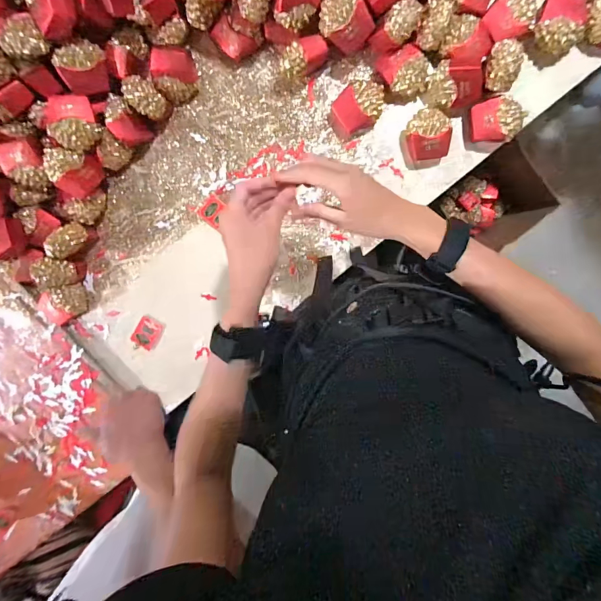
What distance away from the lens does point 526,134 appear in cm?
121.2

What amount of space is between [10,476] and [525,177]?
4.865 ft

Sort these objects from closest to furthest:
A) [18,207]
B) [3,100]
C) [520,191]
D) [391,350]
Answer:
[391,350] < [3,100] < [18,207] < [520,191]

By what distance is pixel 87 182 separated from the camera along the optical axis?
0.625 metres

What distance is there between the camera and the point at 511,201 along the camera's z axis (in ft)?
3.494

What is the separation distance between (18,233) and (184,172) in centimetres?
30.6

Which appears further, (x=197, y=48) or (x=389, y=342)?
(x=197, y=48)

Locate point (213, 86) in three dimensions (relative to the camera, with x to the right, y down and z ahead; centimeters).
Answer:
(-14.8, -37.0, 60.3)

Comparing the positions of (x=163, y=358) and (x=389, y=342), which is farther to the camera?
(x=163, y=358)

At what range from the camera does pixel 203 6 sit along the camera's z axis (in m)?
0.524

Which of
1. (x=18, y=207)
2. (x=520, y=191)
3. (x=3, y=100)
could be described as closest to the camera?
(x=3, y=100)

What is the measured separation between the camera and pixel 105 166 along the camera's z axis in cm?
63.5

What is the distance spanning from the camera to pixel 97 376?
76.8 cm

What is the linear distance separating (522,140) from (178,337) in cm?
130.6

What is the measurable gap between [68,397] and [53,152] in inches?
18.76

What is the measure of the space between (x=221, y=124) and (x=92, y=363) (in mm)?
520

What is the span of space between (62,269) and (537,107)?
876mm

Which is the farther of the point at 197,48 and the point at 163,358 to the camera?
the point at 163,358

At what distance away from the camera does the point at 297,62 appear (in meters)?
0.531

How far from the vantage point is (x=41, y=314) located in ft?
2.431

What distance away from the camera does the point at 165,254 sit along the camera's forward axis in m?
0.708

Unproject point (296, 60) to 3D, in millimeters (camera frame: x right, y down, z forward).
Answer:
(-5, -371, 530)

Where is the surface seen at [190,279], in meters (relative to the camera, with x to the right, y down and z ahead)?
(-0.207, -0.046, 0.716)
